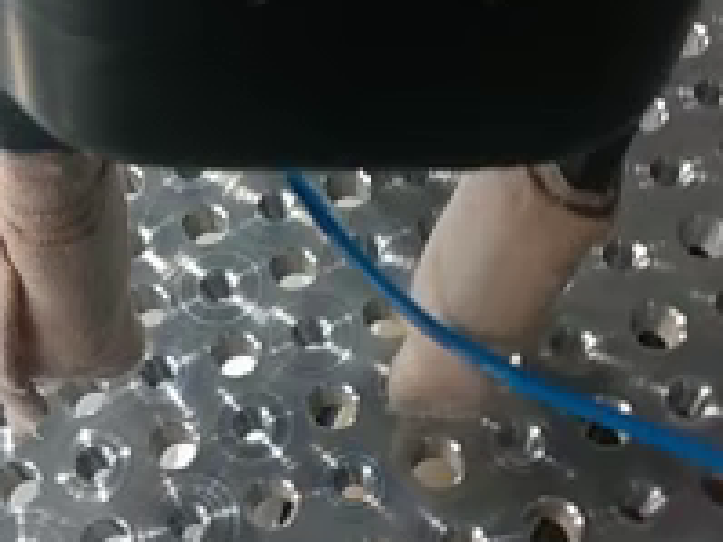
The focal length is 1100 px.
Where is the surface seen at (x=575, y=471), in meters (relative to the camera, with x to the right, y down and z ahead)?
(0.034, 0.032, 0.186)

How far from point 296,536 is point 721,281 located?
86mm

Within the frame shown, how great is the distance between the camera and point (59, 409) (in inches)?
7.59

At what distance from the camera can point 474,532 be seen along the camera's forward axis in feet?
0.594

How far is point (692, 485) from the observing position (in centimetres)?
18.4

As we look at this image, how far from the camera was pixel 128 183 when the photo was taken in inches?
8.57

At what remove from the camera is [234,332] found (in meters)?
0.199

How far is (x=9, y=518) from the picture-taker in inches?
7.21

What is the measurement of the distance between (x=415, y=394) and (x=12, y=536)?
0.072 metres

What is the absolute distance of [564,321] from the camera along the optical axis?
0.651ft

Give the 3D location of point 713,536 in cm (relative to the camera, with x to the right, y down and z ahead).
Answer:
(5.4, 4.1, 18.0)

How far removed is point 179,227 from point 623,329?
0.082 meters

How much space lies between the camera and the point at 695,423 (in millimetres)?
189

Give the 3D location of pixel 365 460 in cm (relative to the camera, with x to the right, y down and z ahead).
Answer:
(0.1, 3.2, 18.7)

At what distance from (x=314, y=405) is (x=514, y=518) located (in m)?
0.038

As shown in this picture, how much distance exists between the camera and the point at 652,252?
20.4cm

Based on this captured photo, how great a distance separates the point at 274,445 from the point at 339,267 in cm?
3.6

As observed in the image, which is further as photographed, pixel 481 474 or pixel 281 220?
pixel 281 220

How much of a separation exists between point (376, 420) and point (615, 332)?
4.4 centimetres
